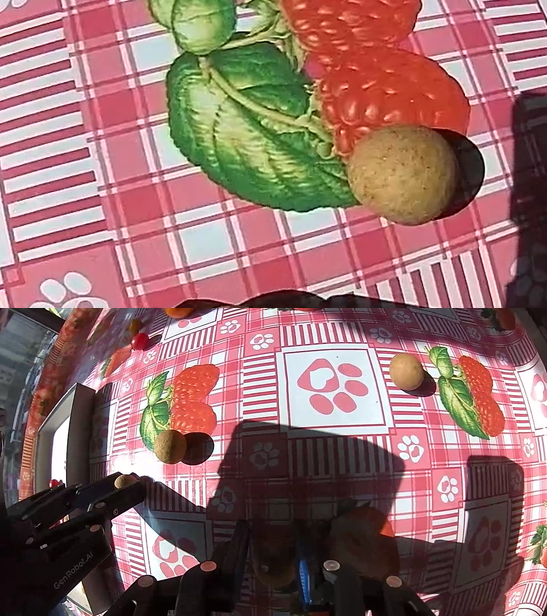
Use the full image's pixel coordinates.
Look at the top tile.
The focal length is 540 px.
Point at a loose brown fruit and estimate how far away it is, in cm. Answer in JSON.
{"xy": [401, 175], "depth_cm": 11.6}
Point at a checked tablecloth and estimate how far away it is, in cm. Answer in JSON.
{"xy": [66, 116], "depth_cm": 13.4}
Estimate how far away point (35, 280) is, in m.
0.126
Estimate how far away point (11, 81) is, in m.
0.135
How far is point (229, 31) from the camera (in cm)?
14.2
